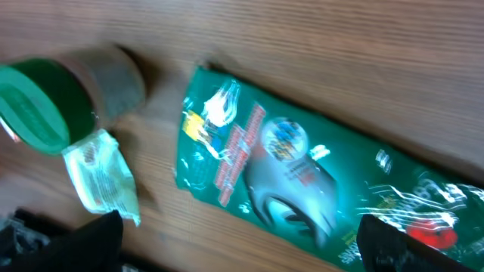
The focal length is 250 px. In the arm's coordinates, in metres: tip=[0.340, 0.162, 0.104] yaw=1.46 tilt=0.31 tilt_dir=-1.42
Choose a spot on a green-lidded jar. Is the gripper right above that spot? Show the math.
Green-lidded jar: pixel (45, 94)
Going straight down, the gripper lands at: (281, 120)
Gap right in the picture ≈ -0.130 m
Gap up in the picture ≈ 0.028 m
Picture right, in the arm's axes = (cos(yaw), sin(yaw)) = (cos(1.46), sin(1.46)) = (0.111, 0.994)
Picture up, in the arm's axes = (-sin(yaw), cos(yaw)) = (-0.994, 0.111)
Move = gap right * picture right + gap up * picture up = -0.130 * (0.111, 0.994) + 0.028 * (-0.994, 0.111) = (-0.042, -0.126) m
New position = tip + move = (0.340, 0.162) + (-0.042, -0.126) = (0.298, 0.036) m
Distance to move = sqrt((-0.042)^2 + (-0.126)^2) = 0.133 m
Lined up (within 0.02 m)? 0.133 >= 0.02, so no
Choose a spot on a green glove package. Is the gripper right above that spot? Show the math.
Green glove package: pixel (302, 174)
Going straight down, the gripper lands at: (281, 120)
Gap right in the picture ≈ 0.021 m
Gap up in the picture ≈ -0.041 m
Picture right, in the arm's axes = (cos(yaw), sin(yaw)) = (cos(1.46), sin(1.46)) = (0.111, 0.994)
Picture up, in the arm's axes = (-sin(yaw), cos(yaw)) = (-0.994, 0.111)
Move = gap right * picture right + gap up * picture up = 0.021 * (0.111, 0.994) + (-0.041) * (-0.994, 0.111) = (0.043, 0.016) m
New position = tip + move = (0.340, 0.162) + (0.043, 0.016) = (0.383, 0.178) m
Distance to move = sqrt(0.043^2 + 0.016^2) = 0.046 m
Lined up (within 0.02 m)? 0.046 >= 0.02, so no
